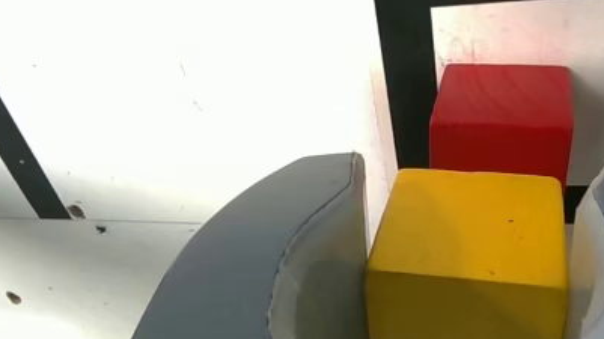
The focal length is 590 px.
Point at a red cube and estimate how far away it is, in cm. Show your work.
Location: (500, 115)
Edge pixels: (435, 109), (571, 128)
Span in the image = sqrt((571 - 435)**2 + (128 - 109)**2) = 137 px
True span ~ 3.8 cm
Depth = focal length * true span / span in the image = 590 * 3.8 / 137 = 16.4 cm
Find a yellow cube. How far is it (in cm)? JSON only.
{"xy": [467, 261], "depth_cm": 11.4}
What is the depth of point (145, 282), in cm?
30.9
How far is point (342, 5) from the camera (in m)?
0.194
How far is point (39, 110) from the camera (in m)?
0.251
